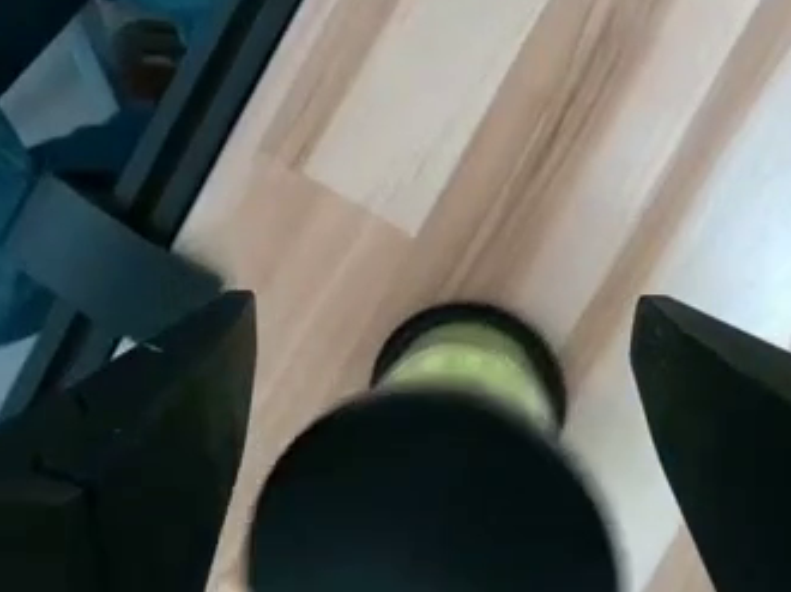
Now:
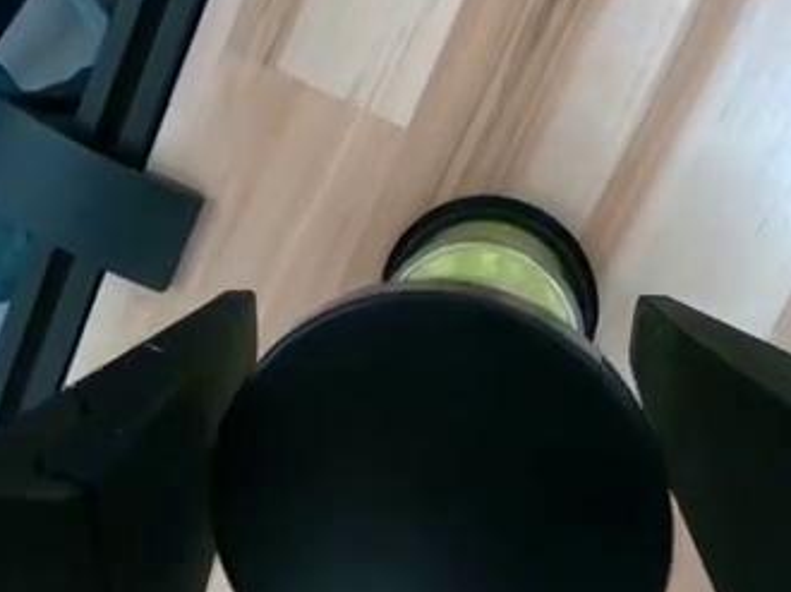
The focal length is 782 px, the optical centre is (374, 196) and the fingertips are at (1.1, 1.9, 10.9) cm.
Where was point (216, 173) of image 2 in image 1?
[236, 260]
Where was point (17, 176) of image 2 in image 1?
[50, 243]
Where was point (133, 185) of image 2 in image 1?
[157, 262]
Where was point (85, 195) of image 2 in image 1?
[112, 267]
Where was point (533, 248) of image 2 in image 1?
[516, 355]
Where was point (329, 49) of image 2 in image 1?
[352, 160]
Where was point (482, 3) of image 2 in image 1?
[492, 134]
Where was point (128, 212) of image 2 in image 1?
[149, 285]
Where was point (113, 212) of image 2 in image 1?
[135, 284]
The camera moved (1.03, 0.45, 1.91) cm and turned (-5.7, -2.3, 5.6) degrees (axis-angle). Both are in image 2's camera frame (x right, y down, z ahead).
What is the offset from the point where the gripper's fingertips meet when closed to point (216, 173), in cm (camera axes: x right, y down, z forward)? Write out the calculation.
In image 1: (236, 260)
Lens distortion: small
Corrected for the turn = (236, 260) rotated by (5.7, 2.3, -5.6) degrees = (272, 194)
Disparity in x = 272 − 216 = 56 px
Pixels from centre = 272 − 374 = -102 px
Depth = (focal length × move right − pixels from centre × move ahead) / disparity = (782 × 1.03 − (-102) × 1.91) / 56 = (805.46 − (-194.82)) / 56 = 1000.28 / 56 = 17.9 cm
Right of the camera = (x − centre x) × depth / focal length = (216 − 374) × 17.9 / 782 = -3.6 cm
Down from the camera = (y − centre y) × depth / focal length = (173 − 196) × 17.9 / 782 = -0.5 cm
From the fingertips = (right, down, depth) − fingertips = (-3.6, -0.5, 17.9) − (1.1, 1.9, 10.9) = (-4.7, -2.4, 7.0) cm
If I closed now, would that point be between the fingertips? no
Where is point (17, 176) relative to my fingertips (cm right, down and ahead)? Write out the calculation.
In image 1: (50, 243)
Lens distortion: small
Corrected for the turn = (50, 243) rotated by (5.7, 2.3, -5.6) degrees = (89, 194)
Disparity in x = 89 − 17 = 72 px
Pixels from centre = 89 − 374 = -285 px
Depth = (focal length × move right − pixels from centre × move ahead) / disparity = (782 × 1.03 − (-285) × 1.91) / 72 = (805.46 − (-544.35)) / 72 = 1349.81 / 72 = 18.7 cm
Right of the camera = (x − centre x) × depth / focal length = (17 − 374) × 18.7 / 782 = -8.5 cm
Down from the camera = (y − centre y) × depth / focal length = (176 − 196) × 18.7 / 782 = -0.5 cm
From the fingertips = (right, down, depth) − fingertips = (-8.5, -0.5, 18.7) − (1.1, 1.9, 10.9) = (-9.6, -2.4, 7.8) cm
If I closed now, would that point be between the fingertips? no
